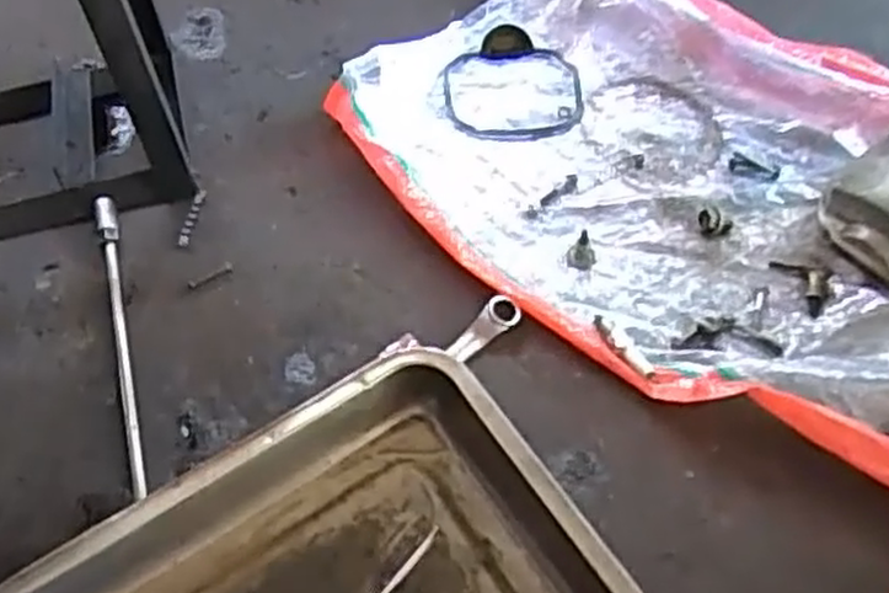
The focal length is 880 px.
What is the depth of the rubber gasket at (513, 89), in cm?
81.9
